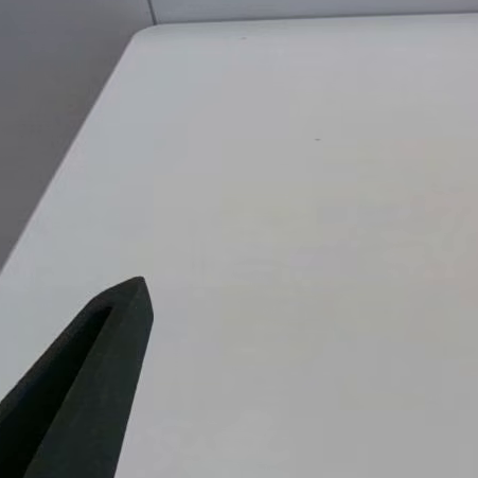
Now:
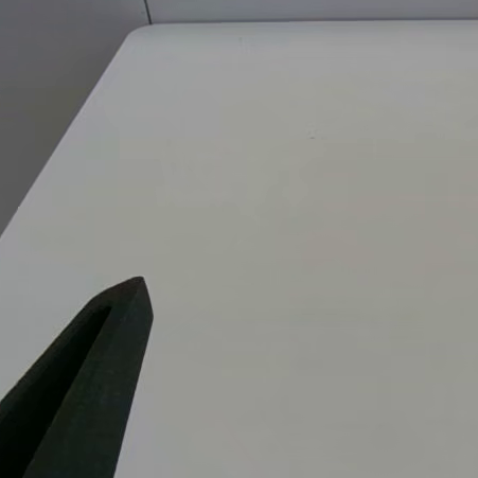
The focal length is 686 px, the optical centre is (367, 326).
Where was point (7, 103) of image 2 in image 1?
[16, 105]
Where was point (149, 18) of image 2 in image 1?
[154, 18]
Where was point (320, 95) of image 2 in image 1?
[324, 95]
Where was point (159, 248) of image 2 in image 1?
[170, 254]
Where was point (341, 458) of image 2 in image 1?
[351, 459]
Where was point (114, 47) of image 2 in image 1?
[120, 48]
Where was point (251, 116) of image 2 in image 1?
[257, 117]
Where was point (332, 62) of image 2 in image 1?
[335, 60]
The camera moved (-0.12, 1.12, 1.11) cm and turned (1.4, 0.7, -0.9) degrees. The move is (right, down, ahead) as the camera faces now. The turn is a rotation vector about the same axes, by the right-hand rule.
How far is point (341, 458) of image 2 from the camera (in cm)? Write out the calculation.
In image 1: (351, 459)
Lens distortion: small
Corrected for the turn = (351, 459) rotated by (-1.4, -0.7, 0.9) degrees = (340, 476)
Disparity in y = 476 - 458 = 18 px
Pixels from centre = 476 - 326 = 150 px
Depth = (focal length * move down - pixels from centre * move ahead) / disparity = (686 * 1.12 - 150 * 1.11) / 18 = (768.32 - 166.5) / 18 = 601.82 / 18 = 33.4 cm
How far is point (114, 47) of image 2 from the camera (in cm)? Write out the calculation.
In image 1: (120, 48)
Lens distortion: small
Corrected for the turn = (120, 48) rotated by (-1.4, -0.7, 0.9) degrees = (117, 62)
Disparity in y = 62 - 47 = 15 px
Pixels from centre = 62 - 326 = -264 px
Depth = (focal length * move down - pixels from centre * move ahead) / disparity = (686 * 1.12 - (-264) * 1.11) / 15 = (768.32 - (-293.04)) / 15 = 1061.36 / 15 = 70.8 cm
